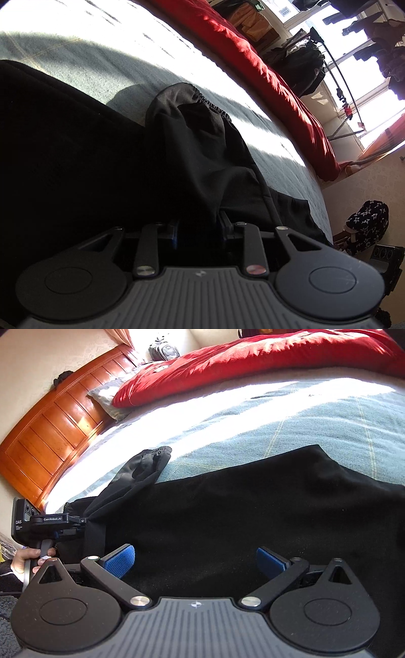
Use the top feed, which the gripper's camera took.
Question: Now find how far the garment at 76,152 is from pixel 138,46. Report lengths in centimeters. Just the number.
Answer: 24.8

Question: How far is pixel 96,220 from where the picture was taken? Report lengths in centimeters. Just the number.
Answer: 11.6

Question: Is the gap between the camera and the garment at 76,152 smaller than 9 centimetres? (Y/N)
Answer: N

Question: camera to pixel 138,46 distance pls
Report lengths in centimeters. Just the number.
Answer: 26.3

